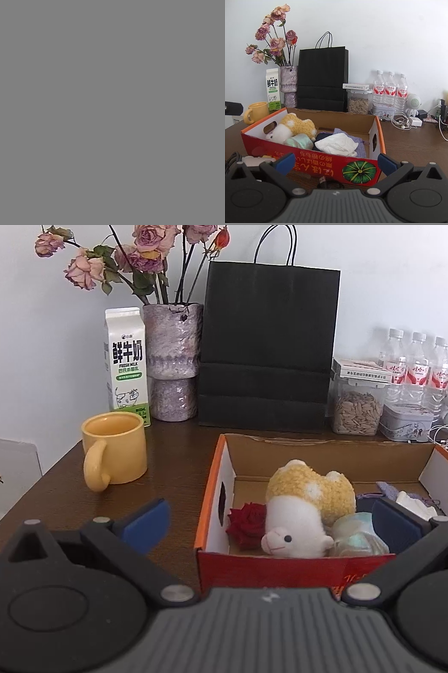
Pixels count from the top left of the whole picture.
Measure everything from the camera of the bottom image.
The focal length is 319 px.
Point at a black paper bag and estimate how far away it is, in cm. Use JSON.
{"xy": [267, 342], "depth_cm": 59.1}
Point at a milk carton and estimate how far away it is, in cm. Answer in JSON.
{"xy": [127, 363], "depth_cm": 53.9}
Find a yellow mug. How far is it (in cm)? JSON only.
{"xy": [114, 448], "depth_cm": 38.5}
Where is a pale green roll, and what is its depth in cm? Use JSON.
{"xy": [358, 536], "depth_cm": 26.4}
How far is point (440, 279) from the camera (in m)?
0.64
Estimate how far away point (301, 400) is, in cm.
62.5
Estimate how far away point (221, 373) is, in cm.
61.0
